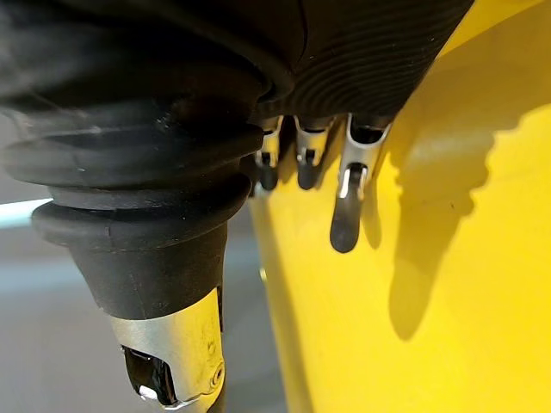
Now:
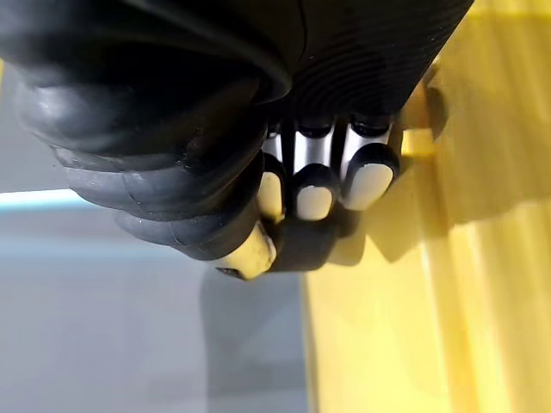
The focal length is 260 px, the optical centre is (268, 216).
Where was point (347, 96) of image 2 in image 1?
on the gripper
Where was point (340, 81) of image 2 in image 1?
on the gripper
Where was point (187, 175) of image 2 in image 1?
on the gripper
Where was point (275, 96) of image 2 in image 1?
on the gripper
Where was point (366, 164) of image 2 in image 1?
moved
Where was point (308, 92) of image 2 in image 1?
on the gripper
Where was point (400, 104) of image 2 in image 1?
on the gripper
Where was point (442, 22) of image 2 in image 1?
on the gripper
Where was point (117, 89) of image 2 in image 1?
on the gripper
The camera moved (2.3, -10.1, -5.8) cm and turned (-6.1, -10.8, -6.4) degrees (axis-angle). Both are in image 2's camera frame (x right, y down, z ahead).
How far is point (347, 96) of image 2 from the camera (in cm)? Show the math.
In image 1: it moves with the camera, so can't triangulate
Estimated depth: about 8.8 cm
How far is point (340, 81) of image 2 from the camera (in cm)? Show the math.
In image 1: it moves with the camera, so can't triangulate
Estimated depth: about 8.0 cm
